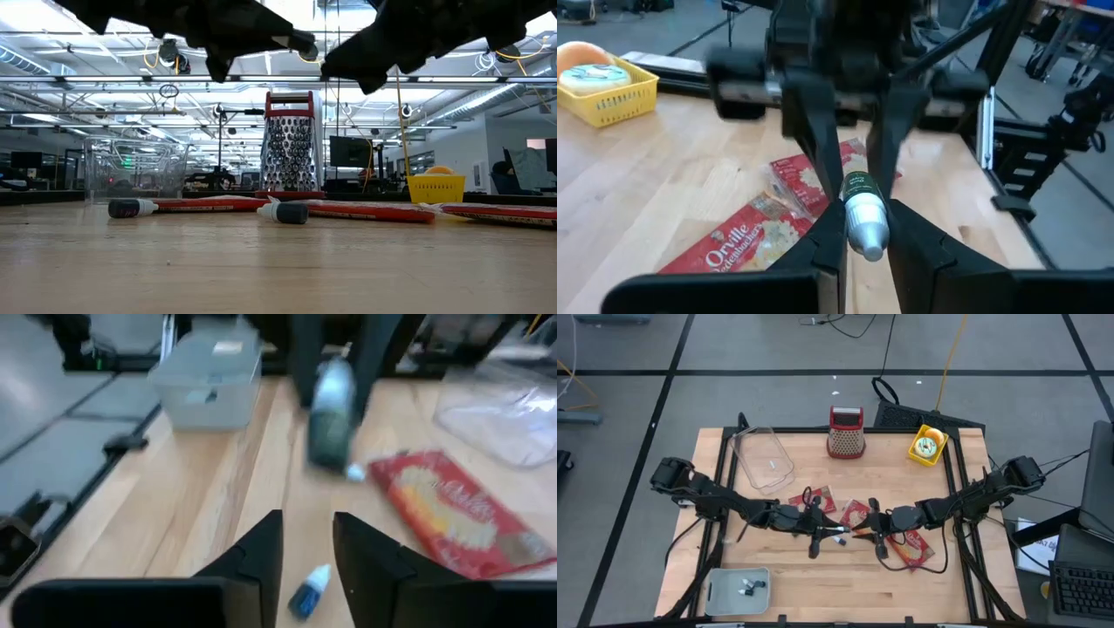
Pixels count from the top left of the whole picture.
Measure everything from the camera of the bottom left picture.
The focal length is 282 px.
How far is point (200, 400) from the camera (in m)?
0.386
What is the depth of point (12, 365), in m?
2.922
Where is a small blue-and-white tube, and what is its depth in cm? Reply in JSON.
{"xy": [309, 588], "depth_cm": 22.4}
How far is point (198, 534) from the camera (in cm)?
28.6
